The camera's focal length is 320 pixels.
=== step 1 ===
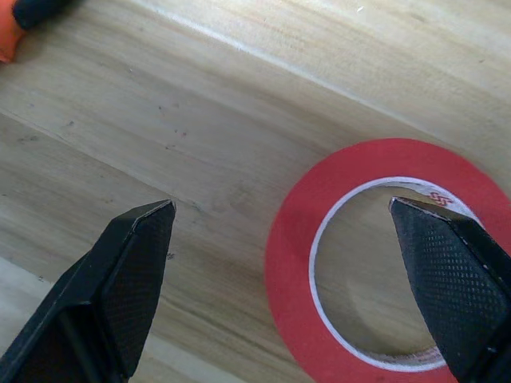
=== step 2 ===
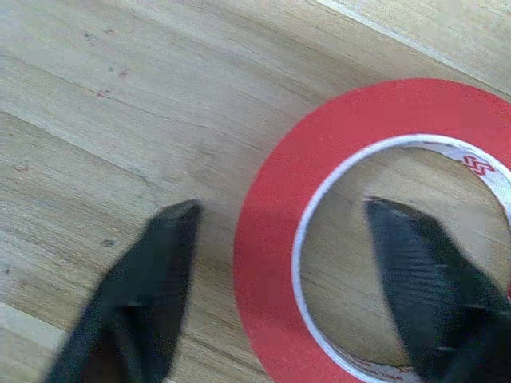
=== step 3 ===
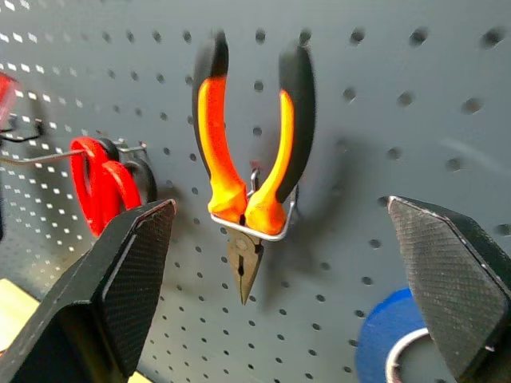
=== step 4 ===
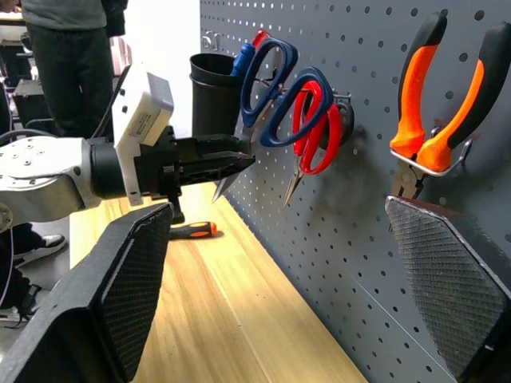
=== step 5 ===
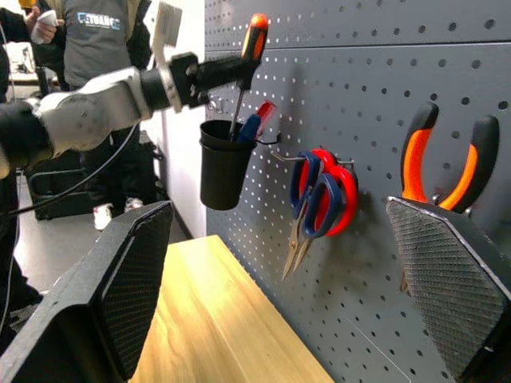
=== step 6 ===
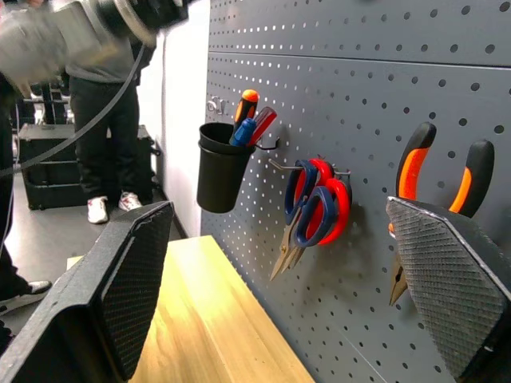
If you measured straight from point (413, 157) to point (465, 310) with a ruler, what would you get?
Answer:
Around 16.0 cm, point to point.
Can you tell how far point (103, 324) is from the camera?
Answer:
Looks like 6.1 cm.
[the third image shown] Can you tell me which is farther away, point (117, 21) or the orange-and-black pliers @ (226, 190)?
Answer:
I think point (117, 21).
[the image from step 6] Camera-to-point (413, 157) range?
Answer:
It's about 20.8 cm away.
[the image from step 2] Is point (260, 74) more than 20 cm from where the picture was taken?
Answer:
No.
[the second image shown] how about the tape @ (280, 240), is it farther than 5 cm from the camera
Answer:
Yes.
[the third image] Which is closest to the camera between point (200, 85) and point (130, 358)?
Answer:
The nearer one is point (130, 358).
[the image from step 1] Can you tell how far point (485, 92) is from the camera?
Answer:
15.7 cm, roughly.
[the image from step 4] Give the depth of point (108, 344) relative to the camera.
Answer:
Estimated at 6.2 cm.
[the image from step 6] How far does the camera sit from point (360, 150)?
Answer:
About 30.5 cm.
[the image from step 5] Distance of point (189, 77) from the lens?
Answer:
36.8 cm or so.
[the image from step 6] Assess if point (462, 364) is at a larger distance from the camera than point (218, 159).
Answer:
No.
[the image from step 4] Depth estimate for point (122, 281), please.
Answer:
Depth: 6.6 cm.
